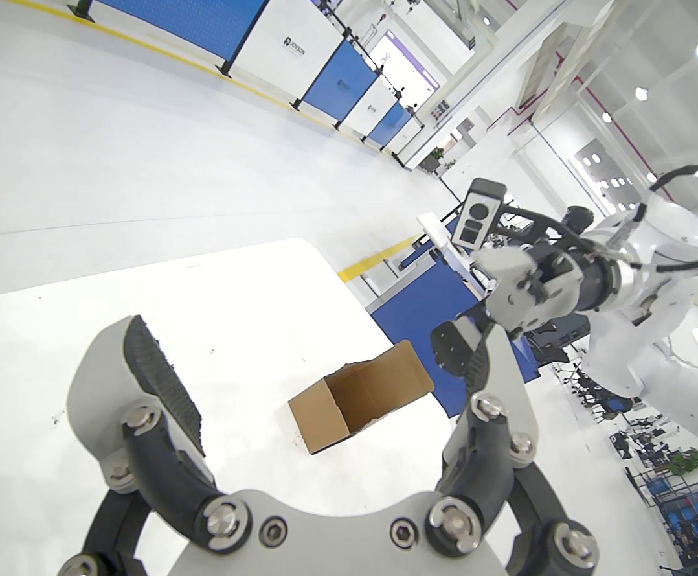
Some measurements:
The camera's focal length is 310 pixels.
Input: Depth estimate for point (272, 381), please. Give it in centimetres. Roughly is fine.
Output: Roughly 44 centimetres
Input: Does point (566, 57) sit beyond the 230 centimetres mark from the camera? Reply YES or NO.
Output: YES
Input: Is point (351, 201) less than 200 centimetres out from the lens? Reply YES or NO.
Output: NO
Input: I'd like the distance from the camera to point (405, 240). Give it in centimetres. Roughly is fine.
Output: Roughly 430 centimetres
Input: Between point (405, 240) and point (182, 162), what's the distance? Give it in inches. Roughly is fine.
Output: Roughly 119 inches
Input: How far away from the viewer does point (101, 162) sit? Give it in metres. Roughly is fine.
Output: Roughly 1.38 metres
